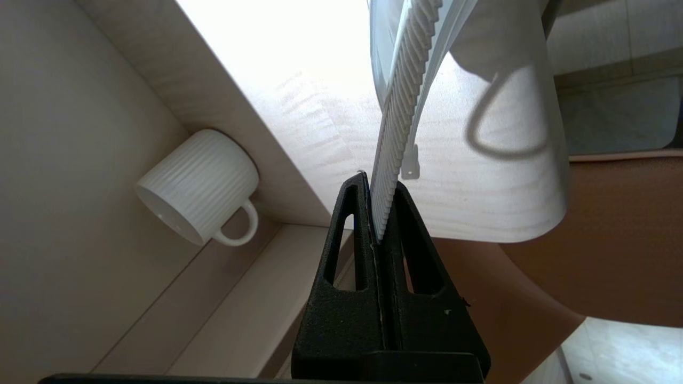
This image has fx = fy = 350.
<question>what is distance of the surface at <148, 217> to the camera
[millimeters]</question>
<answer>Looking through the camera, the surface at <148, 217> is about 380mm away.</answer>
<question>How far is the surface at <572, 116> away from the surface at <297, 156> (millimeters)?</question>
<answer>The distance separating the surface at <572, 116> and the surface at <297, 156> is roughly 947mm.</answer>
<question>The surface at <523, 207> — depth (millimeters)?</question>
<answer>The depth of the surface at <523, 207> is 237mm.</answer>
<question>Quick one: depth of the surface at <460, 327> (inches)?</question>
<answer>The surface at <460, 327> has a depth from the camera of 3.0in.</answer>
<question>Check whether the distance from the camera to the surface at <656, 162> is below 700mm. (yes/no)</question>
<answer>yes</answer>
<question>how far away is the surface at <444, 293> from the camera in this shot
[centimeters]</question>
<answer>From where the picture was taken, the surface at <444, 293> is about 8.4cm away.</answer>
